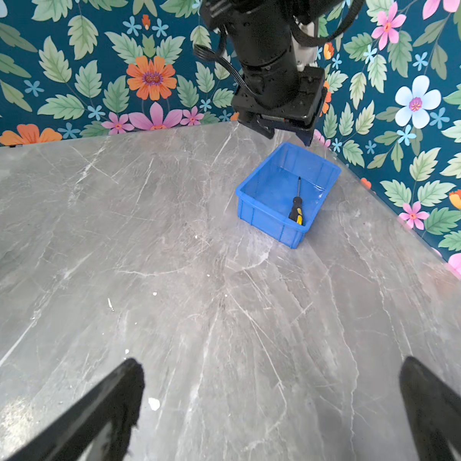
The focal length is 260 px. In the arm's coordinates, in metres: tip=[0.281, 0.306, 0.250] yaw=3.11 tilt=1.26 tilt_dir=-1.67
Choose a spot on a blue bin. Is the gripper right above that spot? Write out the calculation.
Blue bin: at (265, 193)
Where the gripper would land: (213, 452)
Offset right in the picture ≈ 0.056 m
Offset up in the picture ≈ 0.375 m
Picture right, in the arm's axes = (cos(yaw), sin(yaw)) = (cos(3.11), sin(3.11)) = (-1.000, 0.032)
Picture up, in the arm's axes = (-sin(yaw), cos(yaw)) = (-0.032, -1.000)
Move = offset right · picture right + offset up · picture up = 0.056 · (-1.000, 0.032) + 0.375 · (-0.032, -1.000) = (-0.068, -0.373) m
New position = tip + move = (0.281, 0.306) + (-0.068, -0.373) = (0.213, -0.067) m
Distance to move = √((-0.068)² + (-0.373)²) = 0.379 m
Lined up (within 0.02 m)? 0.379 ≥ 0.02, so no
